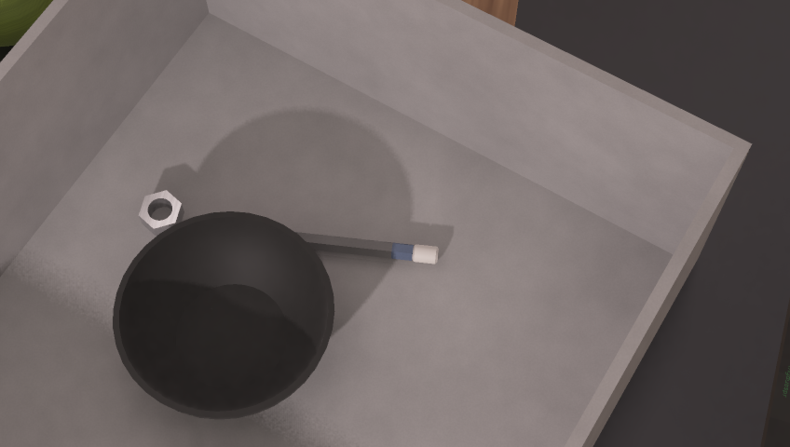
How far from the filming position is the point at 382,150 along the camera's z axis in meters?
0.72

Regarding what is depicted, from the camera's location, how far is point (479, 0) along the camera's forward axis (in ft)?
2.49

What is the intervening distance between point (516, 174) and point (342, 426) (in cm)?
16.1

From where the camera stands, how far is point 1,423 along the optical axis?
0.65 m

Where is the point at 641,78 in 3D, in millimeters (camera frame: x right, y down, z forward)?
(133, -78, 739)

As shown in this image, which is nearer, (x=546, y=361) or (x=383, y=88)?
(x=546, y=361)

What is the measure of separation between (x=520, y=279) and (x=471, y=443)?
0.289 feet

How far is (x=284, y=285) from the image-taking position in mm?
673

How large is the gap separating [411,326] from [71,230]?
180 millimetres

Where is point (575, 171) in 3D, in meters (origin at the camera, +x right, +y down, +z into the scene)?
(0.089, -0.025, 0.675)

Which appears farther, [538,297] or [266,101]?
[266,101]

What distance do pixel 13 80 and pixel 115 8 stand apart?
2.86 inches

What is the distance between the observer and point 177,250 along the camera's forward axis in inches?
26.23

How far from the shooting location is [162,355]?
0.66 meters

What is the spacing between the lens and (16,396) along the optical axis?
0.66 metres

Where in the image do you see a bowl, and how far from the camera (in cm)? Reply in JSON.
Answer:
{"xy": [224, 315], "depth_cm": 67.3}

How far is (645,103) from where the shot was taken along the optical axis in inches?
23.31
